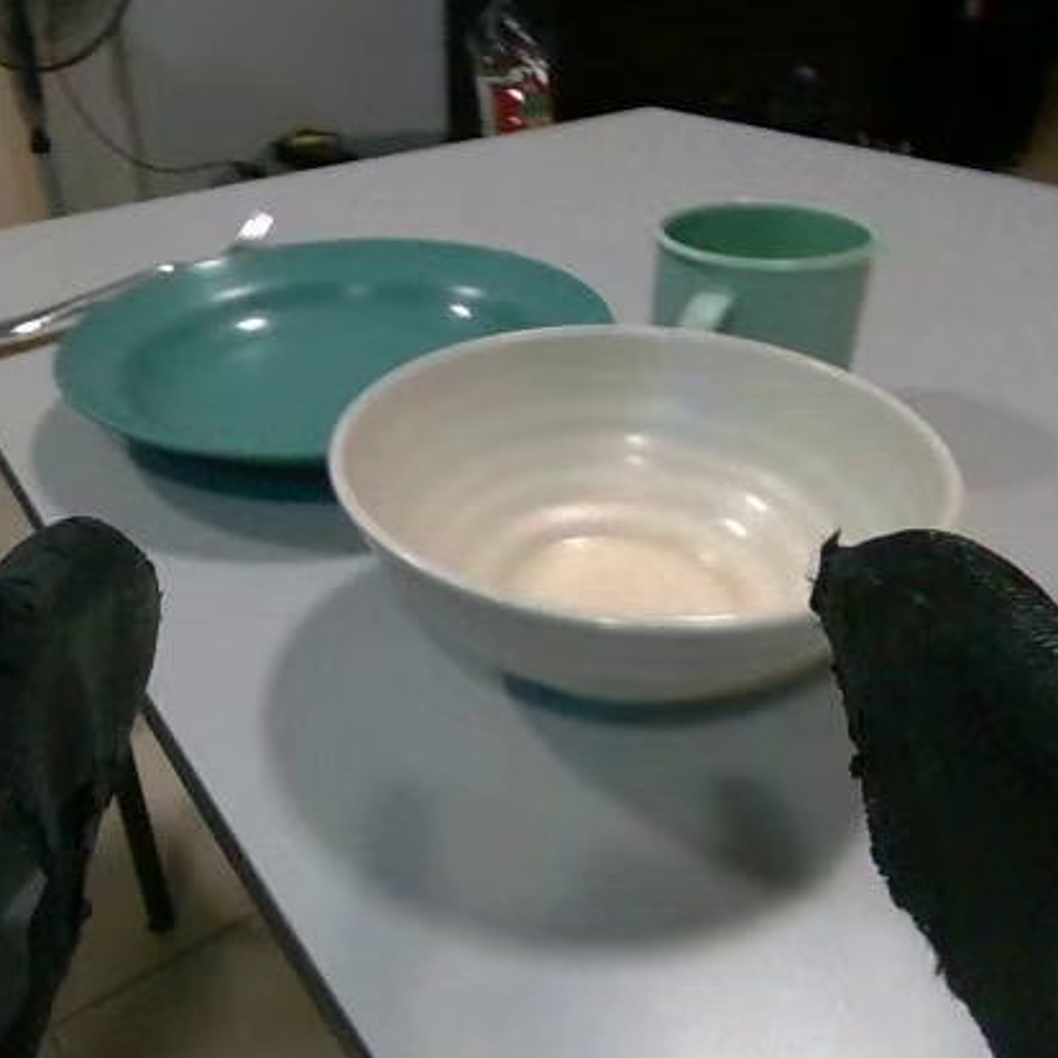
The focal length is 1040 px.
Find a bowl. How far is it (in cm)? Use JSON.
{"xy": [637, 494], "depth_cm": 31.7}
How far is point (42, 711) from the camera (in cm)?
7.4
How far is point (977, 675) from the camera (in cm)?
7.3
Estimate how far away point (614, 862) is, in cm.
23.6
